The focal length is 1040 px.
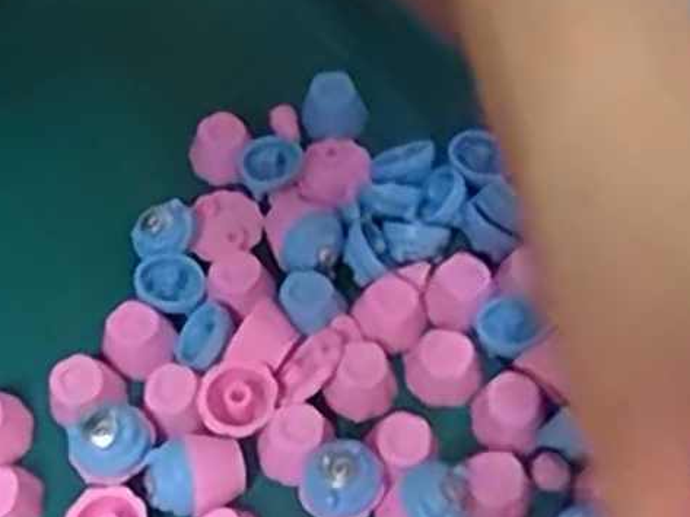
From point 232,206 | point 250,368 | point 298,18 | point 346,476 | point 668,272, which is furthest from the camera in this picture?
point 298,18

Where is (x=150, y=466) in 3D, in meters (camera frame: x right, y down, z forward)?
(-0.048, 0.051, 0.254)

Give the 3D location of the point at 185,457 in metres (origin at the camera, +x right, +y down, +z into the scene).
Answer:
(-0.039, 0.049, 0.253)

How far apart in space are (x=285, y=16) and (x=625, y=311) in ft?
0.698

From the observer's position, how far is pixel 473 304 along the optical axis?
281mm

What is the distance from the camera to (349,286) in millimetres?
290

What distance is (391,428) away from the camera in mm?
261

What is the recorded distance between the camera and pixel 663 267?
6.63 inches

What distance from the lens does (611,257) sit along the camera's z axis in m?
0.175

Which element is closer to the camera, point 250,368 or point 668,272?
point 668,272

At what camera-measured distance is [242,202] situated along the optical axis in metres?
0.307

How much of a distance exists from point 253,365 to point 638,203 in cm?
13.0

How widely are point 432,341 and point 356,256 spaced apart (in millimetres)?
33

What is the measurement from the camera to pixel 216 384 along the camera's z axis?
0.273 meters

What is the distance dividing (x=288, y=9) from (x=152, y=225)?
100mm

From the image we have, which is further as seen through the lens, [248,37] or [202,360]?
[248,37]

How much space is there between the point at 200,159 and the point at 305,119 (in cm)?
3.5

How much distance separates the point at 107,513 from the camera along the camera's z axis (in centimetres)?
25.4

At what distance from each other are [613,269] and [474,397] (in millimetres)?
106

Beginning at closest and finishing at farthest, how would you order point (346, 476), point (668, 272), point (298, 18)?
point (668, 272) < point (346, 476) < point (298, 18)

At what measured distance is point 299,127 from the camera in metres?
0.321

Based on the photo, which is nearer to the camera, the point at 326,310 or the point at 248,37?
the point at 326,310

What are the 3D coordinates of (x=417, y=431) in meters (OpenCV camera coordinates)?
(0.018, 0.043, 0.261)
